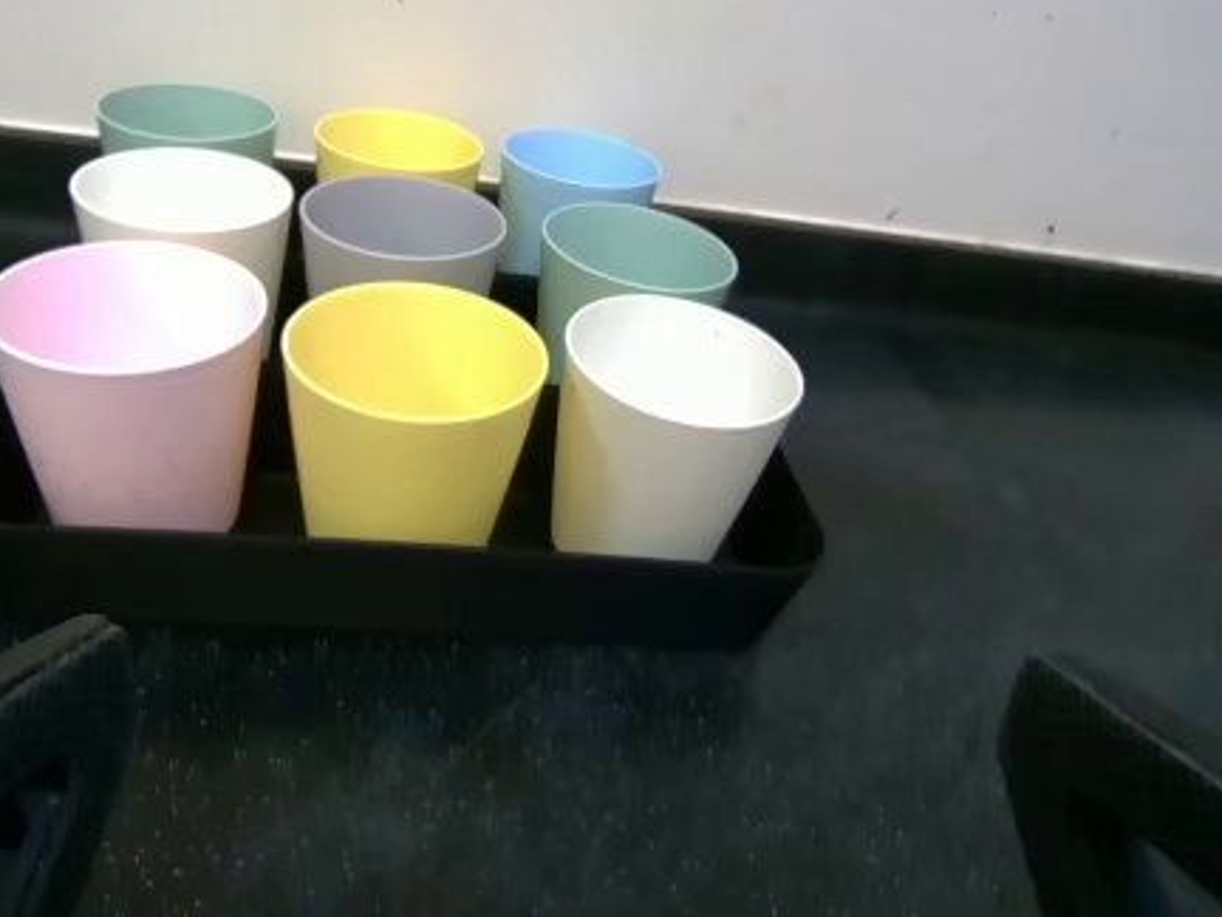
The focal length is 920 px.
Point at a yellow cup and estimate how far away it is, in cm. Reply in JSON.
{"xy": [411, 355], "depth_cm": 29.1}
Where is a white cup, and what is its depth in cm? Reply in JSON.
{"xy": [683, 391], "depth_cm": 30.6}
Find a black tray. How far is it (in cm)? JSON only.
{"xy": [261, 575], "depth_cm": 26.4}
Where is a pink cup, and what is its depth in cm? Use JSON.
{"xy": [123, 321], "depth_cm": 28.5}
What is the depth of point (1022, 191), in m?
0.510
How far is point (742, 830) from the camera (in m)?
0.247
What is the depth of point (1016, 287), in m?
0.530
